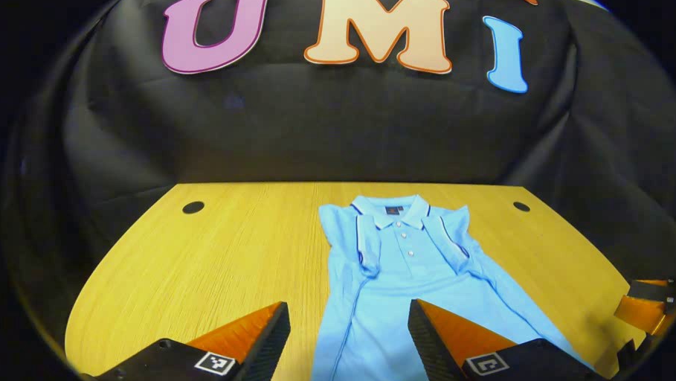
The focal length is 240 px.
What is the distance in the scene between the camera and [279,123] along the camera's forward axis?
0.498 meters

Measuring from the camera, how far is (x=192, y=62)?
38.7 cm

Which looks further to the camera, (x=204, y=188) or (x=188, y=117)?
(x=204, y=188)

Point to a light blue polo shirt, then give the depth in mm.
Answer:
(397, 293), 267 mm

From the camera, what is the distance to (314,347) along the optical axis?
19.8cm

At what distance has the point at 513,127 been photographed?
0.528 meters

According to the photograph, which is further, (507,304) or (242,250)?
(242,250)

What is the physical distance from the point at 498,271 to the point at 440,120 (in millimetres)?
408

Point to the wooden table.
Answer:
[226, 256]

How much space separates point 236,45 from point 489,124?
653mm

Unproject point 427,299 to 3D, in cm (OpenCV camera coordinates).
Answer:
(11.3, 15.6, 25.7)

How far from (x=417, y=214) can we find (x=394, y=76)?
13.50 inches

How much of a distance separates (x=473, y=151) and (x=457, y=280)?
436 mm

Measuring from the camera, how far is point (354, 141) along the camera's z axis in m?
0.540

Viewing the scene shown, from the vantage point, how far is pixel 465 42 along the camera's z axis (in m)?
0.408

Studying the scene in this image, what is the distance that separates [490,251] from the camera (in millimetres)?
341

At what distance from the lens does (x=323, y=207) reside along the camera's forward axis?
1.442ft

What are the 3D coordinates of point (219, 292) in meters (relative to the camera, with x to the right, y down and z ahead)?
(-0.159, 0.147, 0.259)

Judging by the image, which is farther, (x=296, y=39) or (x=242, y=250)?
(x=296, y=39)
